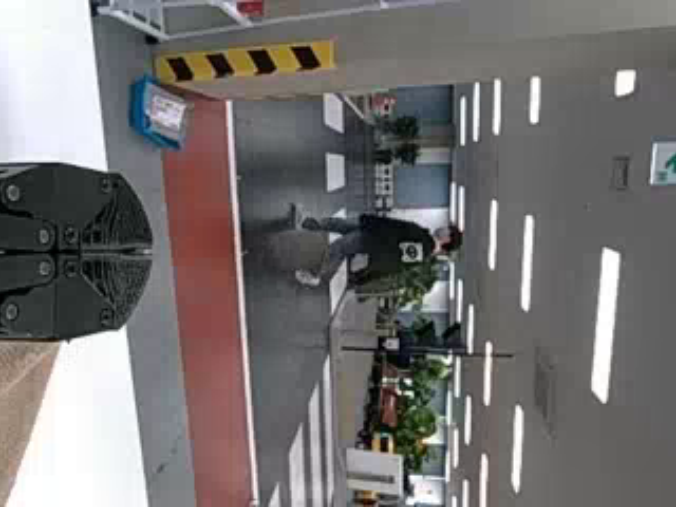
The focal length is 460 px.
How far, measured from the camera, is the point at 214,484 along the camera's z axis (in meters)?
2.62

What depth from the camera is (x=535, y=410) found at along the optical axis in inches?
228.56

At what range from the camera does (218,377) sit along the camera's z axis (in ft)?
8.84

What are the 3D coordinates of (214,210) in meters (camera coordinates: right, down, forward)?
(-0.732, -0.256, 2.652)

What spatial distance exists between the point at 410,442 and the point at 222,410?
8263 mm

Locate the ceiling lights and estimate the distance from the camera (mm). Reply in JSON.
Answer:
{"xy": [607, 324], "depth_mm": 3793}

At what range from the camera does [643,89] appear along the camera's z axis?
3274mm

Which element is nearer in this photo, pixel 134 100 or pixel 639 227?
pixel 134 100

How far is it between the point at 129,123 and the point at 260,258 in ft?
6.18

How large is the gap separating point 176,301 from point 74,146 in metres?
1.90

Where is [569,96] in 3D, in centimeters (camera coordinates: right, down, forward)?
(229.9, -157.6, 471.5)

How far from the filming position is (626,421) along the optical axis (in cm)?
352.9

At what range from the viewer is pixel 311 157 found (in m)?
5.56

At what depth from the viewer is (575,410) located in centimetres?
452.0

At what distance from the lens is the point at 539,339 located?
570.4cm

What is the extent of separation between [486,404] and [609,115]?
6.29 meters

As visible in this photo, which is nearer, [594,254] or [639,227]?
[639,227]

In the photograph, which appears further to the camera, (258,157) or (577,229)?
(577,229)
